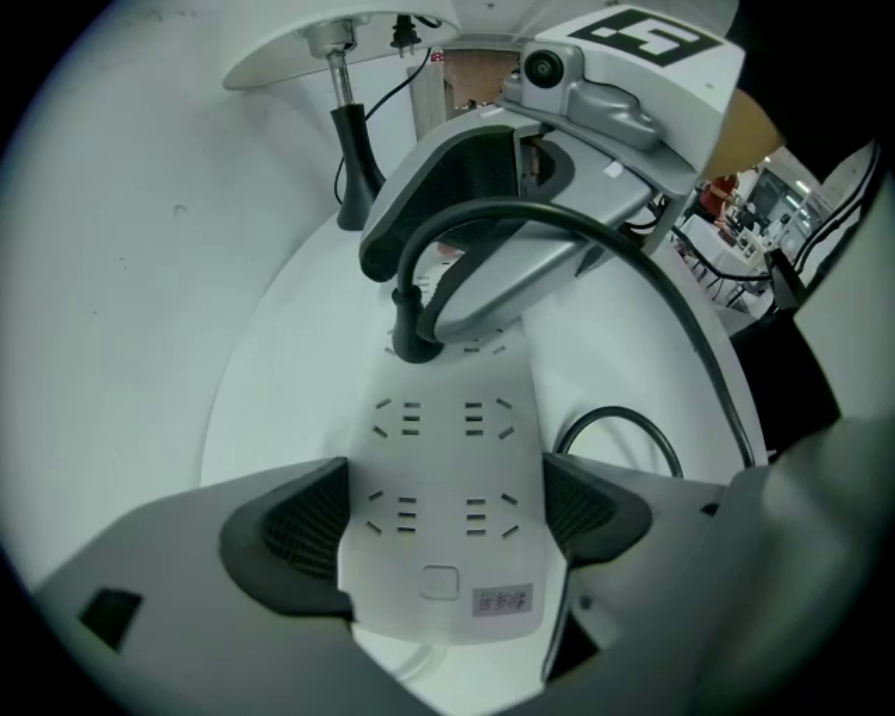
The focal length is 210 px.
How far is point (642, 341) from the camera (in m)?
0.140
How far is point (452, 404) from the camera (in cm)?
10.2
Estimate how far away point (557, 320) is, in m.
0.150
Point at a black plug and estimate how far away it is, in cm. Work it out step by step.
Position in the image: (411, 348)
Edge pixels: (394, 291), (424, 361)
Apparent span = sqrt((424 - 394)^2 + (361 - 291)^2) = 76 px
True span: about 3.8 cm
Distance from the camera = focal length * true span / apparent span = 210 * 3.8 / 76 = 10.5 cm
